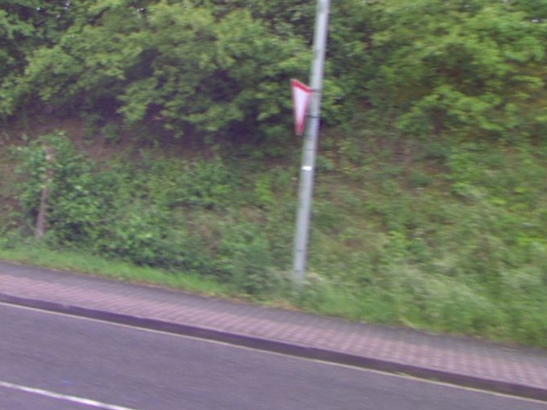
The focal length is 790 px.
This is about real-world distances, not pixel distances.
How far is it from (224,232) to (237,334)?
4271mm

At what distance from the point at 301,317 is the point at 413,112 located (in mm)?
4733

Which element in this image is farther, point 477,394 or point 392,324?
point 392,324

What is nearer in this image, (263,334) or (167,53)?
(263,334)

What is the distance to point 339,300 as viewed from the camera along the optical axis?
12.1 meters

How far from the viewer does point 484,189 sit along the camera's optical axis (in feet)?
44.1

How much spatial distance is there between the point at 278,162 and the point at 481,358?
544 centimetres

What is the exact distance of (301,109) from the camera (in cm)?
1205

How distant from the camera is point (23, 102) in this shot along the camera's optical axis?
16.5 meters

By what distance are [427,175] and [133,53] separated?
17.6 ft

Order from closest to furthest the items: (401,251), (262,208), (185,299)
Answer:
(185,299), (401,251), (262,208)

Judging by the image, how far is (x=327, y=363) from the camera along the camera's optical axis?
8.99 meters

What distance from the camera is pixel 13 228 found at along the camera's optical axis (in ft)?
48.1

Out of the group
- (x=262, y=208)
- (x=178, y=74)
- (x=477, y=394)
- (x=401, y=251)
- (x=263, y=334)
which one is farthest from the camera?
(x=178, y=74)

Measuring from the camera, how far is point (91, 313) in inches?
376

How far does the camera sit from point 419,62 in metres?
13.1

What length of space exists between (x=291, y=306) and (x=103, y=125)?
5862 mm

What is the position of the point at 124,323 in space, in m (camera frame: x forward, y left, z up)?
(9.42, 1.79, -1.38)

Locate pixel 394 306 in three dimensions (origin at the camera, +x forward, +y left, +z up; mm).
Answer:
(12173, -1684, -1426)

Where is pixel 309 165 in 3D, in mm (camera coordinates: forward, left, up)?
(12312, -495, 565)

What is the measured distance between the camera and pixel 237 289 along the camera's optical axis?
12.3 metres

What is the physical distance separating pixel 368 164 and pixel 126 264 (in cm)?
443
